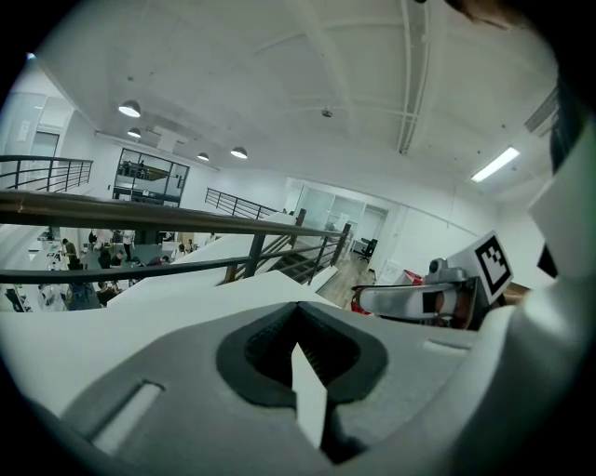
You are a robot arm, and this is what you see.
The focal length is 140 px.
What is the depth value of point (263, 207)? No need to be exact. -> Approximately 4.9 m.
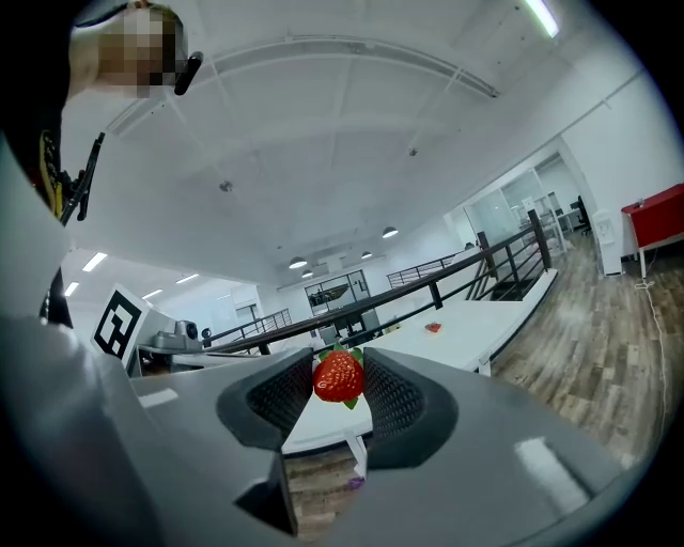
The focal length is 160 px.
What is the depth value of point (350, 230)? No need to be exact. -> Approximately 6.1 m.
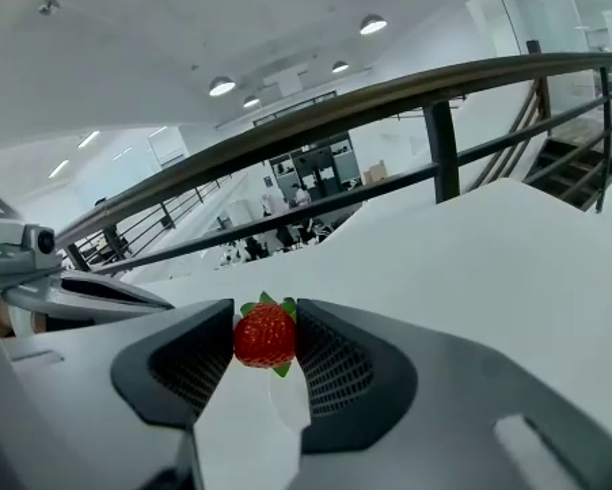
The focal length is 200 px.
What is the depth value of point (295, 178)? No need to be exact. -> Approximately 6.3 m.
